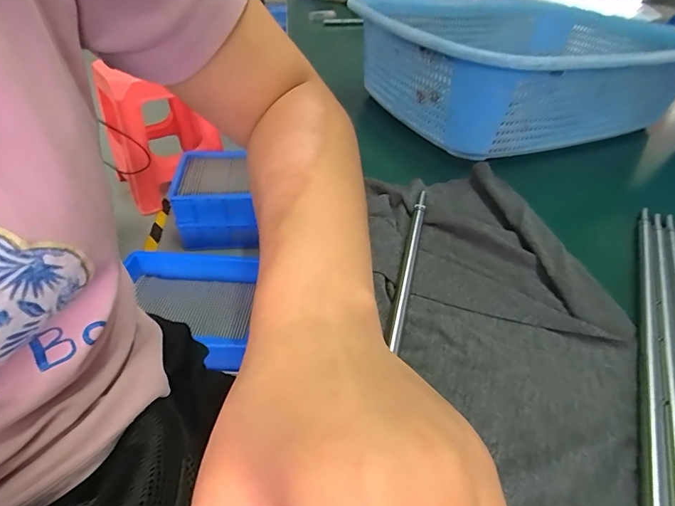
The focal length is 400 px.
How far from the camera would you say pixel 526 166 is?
390 mm

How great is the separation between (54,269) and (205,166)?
1117 mm

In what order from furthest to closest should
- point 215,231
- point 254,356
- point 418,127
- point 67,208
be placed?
point 215,231 → point 418,127 → point 67,208 → point 254,356

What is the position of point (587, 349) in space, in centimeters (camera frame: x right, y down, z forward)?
(11.8, 4.5, 18.2)

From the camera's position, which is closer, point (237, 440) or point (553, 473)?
point (237, 440)

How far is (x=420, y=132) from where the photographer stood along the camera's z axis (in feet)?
1.163

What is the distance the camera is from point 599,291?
0.204 m

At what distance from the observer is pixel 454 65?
0.279 metres

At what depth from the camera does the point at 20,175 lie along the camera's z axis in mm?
169

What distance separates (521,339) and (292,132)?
6.21 inches

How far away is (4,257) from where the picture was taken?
17.2 cm

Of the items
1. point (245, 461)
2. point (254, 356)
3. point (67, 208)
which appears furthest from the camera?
point (67, 208)

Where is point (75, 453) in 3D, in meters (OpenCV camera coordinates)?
(-0.148, 0.114, 0.237)

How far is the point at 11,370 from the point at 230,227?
1031 mm

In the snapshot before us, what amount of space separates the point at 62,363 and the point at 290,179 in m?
0.161

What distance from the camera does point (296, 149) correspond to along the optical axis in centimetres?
21.0

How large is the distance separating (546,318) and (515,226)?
74 mm

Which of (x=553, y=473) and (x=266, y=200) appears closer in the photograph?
(x=553, y=473)

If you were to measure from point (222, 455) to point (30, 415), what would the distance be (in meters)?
0.173

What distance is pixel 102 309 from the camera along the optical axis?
0.236 m

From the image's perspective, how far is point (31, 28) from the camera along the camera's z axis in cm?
16.5

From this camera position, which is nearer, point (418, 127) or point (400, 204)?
point (400, 204)

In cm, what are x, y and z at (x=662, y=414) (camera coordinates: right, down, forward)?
(13.4, 6.6, 15.7)
